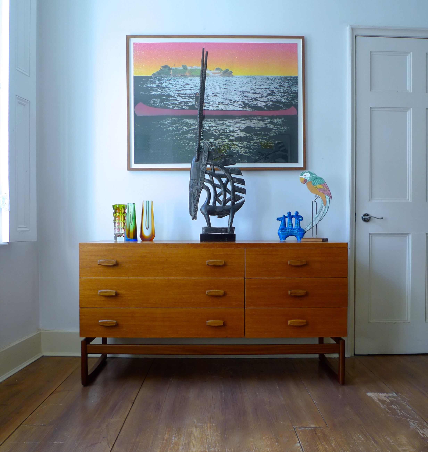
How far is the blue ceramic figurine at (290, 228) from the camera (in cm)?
208.0
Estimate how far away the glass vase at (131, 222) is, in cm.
209.6
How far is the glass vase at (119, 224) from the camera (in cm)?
211.5
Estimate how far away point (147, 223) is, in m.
2.145
